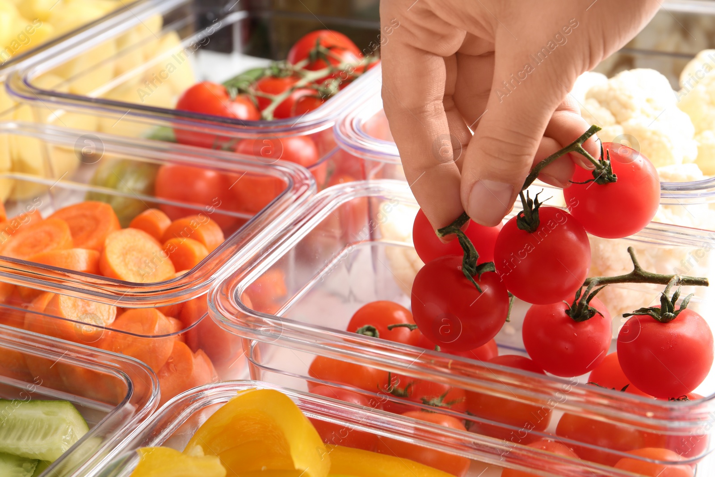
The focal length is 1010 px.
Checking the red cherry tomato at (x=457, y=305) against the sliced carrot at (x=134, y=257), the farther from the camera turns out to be the sliced carrot.
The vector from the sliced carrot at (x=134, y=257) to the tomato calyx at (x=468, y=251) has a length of 16.9 centimeters.
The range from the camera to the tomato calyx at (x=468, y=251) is 32.4 centimeters.
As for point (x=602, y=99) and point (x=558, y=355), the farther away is point (x=602, y=99).
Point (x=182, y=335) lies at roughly 37.8 centimeters from the camera.
